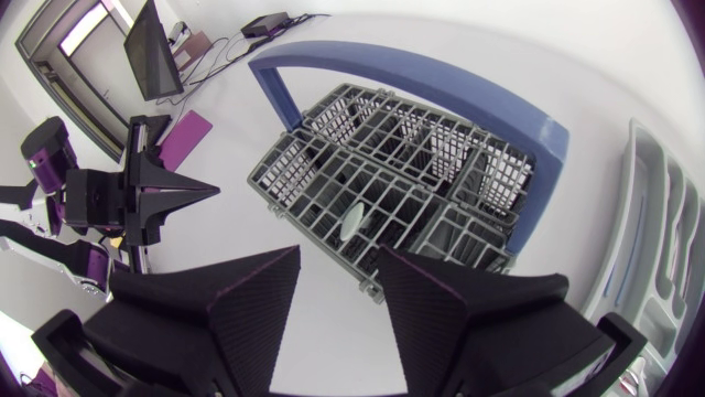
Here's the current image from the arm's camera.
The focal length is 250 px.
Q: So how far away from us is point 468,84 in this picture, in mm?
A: Somewhere near 74 mm.
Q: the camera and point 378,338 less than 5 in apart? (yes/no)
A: No
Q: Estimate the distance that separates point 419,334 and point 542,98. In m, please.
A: I get 0.427 m.
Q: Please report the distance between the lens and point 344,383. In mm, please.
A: 203 mm, roughly.
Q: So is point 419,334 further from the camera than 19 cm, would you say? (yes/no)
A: No
